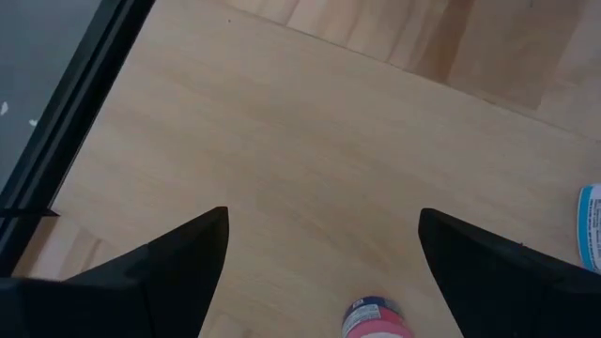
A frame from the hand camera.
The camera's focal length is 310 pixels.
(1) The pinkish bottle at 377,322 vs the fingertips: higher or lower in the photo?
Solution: The pinkish bottle at 377,322 is lower in the photo.
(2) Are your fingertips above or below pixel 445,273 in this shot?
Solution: In the shot, the fingertips are above pixel 445,273.
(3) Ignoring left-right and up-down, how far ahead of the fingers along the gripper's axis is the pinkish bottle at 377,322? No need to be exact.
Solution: The pinkish bottle at 377,322: 1 centimetre.
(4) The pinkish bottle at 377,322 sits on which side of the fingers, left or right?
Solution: For the pinkish bottle at 377,322, it's right.
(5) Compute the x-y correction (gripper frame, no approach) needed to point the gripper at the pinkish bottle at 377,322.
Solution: It's 2.4 cm to the right and 5.7 cm down in the gripper's frame.
